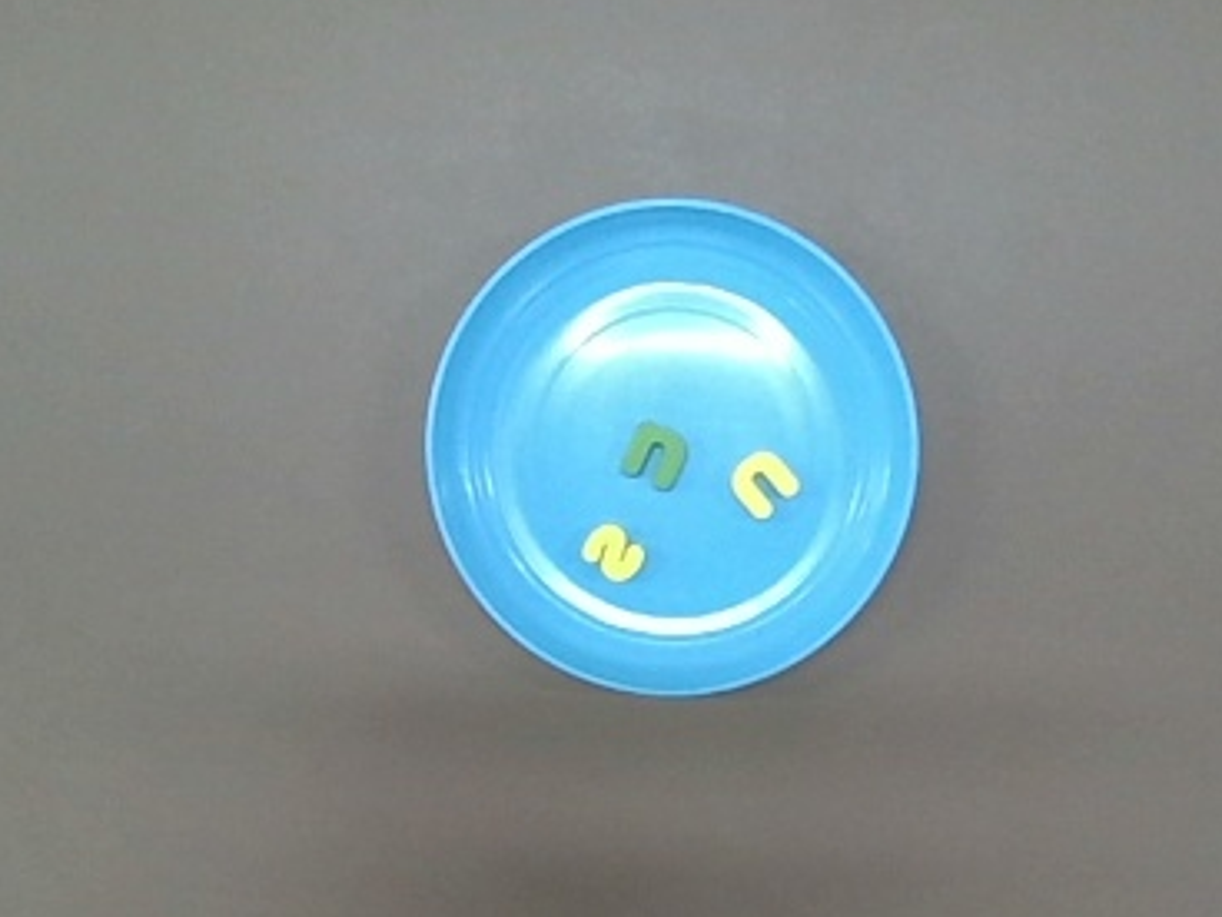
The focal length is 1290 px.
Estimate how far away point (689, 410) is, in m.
0.53
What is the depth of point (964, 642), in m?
0.55
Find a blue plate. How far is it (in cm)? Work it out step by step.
Location: (509, 556)
Opposite edges: (423, 448), (921, 448)
Size in pixels = 921 - 423 = 498 px
Physical size ≈ 19.9 cm
Depth = focal length × physical size / size in pixels = 1290 × 19.9 / 498 = 51.5 cm
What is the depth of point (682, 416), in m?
0.53
